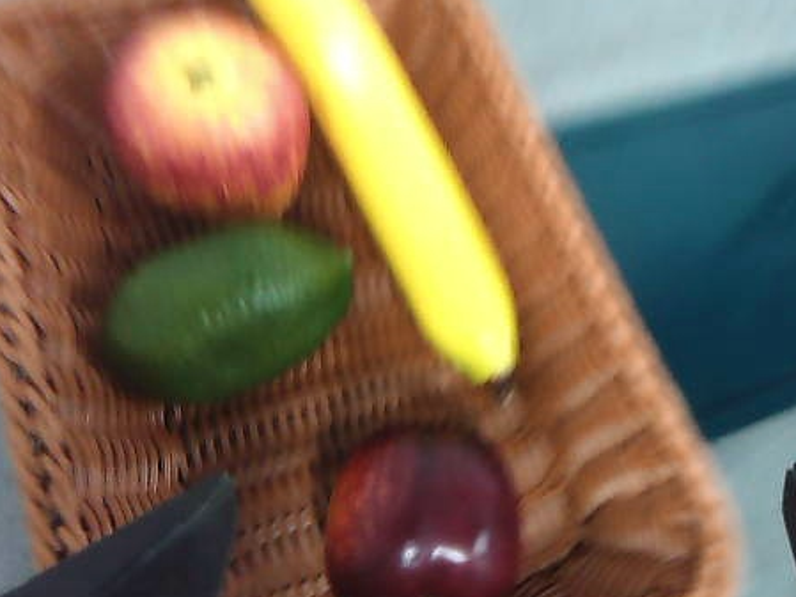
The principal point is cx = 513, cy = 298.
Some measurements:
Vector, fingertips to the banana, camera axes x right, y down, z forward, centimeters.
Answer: (-5.2, -8.9, 18.1)
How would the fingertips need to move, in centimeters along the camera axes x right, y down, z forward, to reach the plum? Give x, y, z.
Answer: (-2.8, 3.8, 12.0)
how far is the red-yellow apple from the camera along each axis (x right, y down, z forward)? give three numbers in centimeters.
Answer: (-10.2, -6.3, 27.1)
